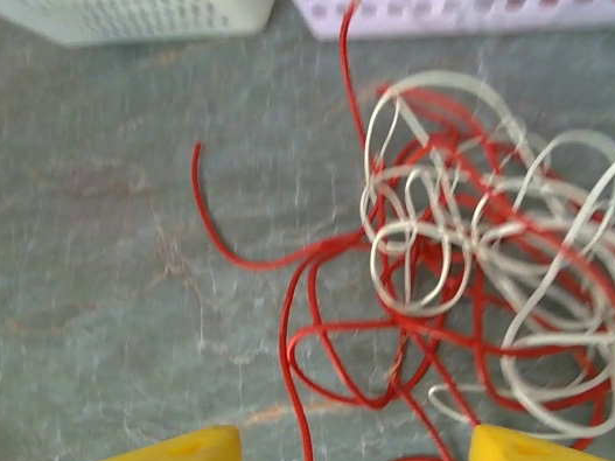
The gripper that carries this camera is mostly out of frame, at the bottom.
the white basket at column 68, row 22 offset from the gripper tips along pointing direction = 28.6 cm
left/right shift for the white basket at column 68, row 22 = 19.7 cm to the left
